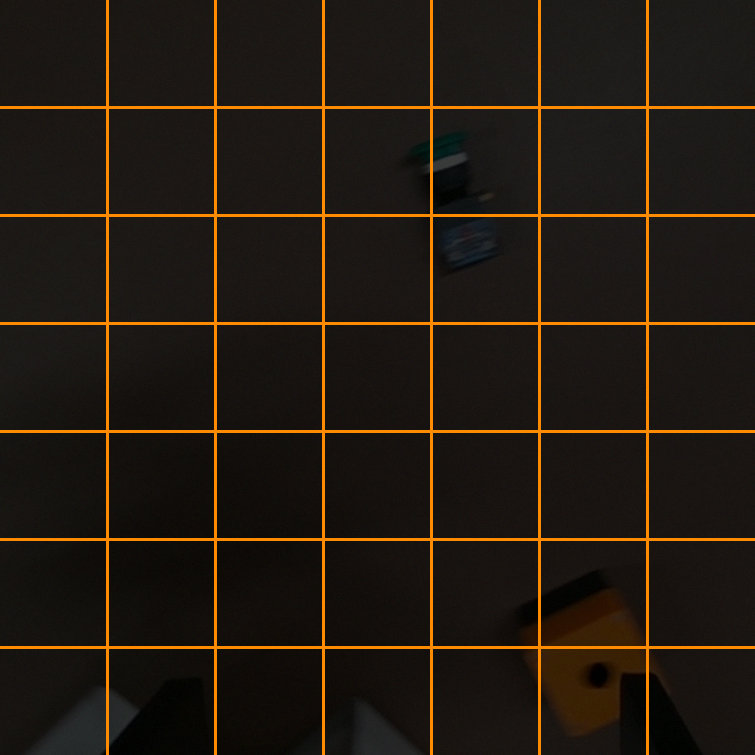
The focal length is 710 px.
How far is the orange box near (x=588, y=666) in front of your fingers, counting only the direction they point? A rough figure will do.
31 cm
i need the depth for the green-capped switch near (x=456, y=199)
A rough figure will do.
44 cm
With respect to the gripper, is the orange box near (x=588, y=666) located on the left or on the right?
Right
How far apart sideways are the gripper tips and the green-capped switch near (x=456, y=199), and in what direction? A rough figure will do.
1 cm right
